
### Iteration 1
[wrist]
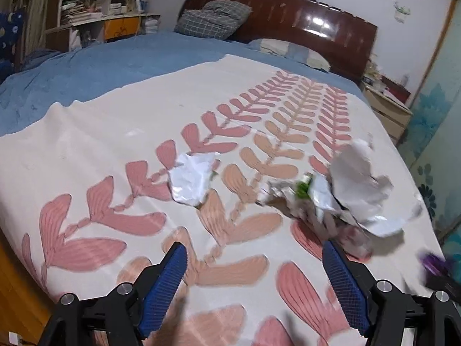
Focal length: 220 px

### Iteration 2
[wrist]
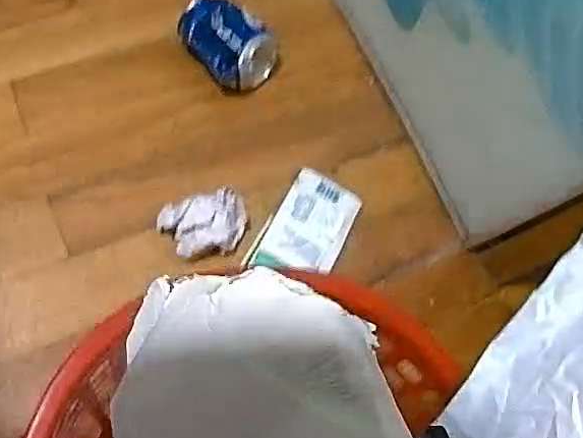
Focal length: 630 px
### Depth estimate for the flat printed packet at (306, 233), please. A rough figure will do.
Around 24 inches

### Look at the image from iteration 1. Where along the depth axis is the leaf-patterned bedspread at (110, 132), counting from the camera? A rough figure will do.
Around 12 inches

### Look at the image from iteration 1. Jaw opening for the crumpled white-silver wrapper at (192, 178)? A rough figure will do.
Around 2 inches

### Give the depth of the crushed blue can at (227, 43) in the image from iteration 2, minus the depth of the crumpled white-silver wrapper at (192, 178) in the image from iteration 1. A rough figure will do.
13 inches

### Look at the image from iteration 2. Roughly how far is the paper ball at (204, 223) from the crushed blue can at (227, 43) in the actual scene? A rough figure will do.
Around 8 inches

